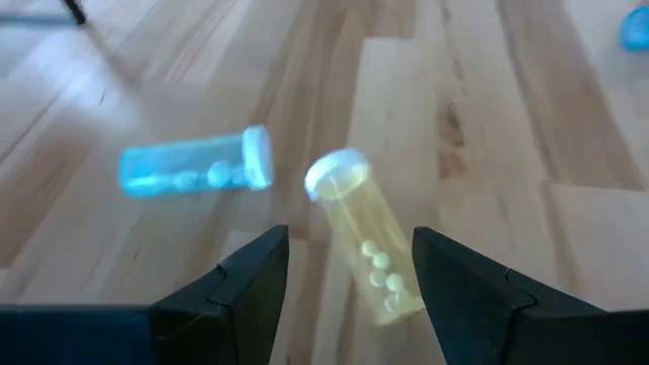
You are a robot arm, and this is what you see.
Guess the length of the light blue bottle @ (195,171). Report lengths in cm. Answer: Probably 6.7 centimeters.
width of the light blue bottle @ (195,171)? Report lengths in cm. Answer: Somewhere near 2.4 centimeters.
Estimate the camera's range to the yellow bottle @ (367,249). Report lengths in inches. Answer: 5.2 inches.
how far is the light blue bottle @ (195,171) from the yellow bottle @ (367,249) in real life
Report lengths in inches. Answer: My estimate is 3.3 inches.
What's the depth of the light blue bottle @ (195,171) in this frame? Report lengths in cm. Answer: Estimated at 14.7 centimeters.
